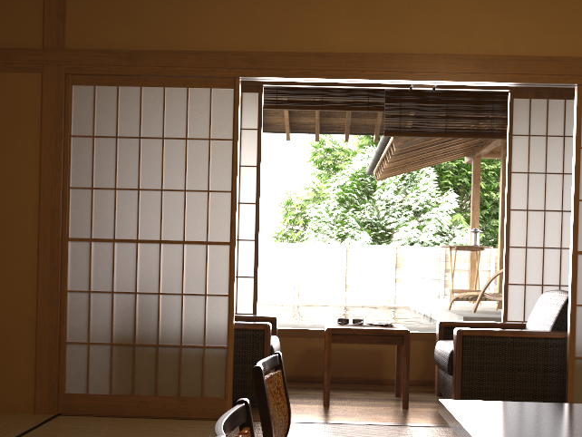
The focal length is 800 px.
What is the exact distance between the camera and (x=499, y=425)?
2.64 metres

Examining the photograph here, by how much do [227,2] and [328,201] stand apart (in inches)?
559

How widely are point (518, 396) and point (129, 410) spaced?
2.31 m

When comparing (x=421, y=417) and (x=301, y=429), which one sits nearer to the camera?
(x=301, y=429)

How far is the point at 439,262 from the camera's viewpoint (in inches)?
481

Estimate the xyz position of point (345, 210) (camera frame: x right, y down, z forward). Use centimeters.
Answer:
(116, -16, 1707)

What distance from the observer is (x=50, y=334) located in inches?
179

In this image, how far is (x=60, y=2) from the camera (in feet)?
15.3

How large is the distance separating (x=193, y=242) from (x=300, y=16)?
1406 millimetres

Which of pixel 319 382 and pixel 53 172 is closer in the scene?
pixel 53 172

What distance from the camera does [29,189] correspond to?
4.62 m

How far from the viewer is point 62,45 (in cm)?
465

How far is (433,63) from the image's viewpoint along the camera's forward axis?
4554 millimetres

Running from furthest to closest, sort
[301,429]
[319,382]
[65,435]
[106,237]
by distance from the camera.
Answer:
[106,237] → [319,382] → [301,429] → [65,435]

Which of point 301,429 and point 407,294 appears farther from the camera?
point 407,294

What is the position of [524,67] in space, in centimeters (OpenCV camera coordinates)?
(130, -84, 453)

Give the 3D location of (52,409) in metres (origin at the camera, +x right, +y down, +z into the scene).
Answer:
(-1.36, 1.08, 4.52)

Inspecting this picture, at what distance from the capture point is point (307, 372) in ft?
20.2

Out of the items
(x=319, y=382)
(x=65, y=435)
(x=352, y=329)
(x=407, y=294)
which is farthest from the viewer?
(x=407, y=294)

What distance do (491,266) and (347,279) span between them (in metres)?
2.20

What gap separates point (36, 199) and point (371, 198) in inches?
543

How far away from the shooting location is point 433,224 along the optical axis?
17.1 m

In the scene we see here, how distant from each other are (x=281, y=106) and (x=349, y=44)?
1805mm
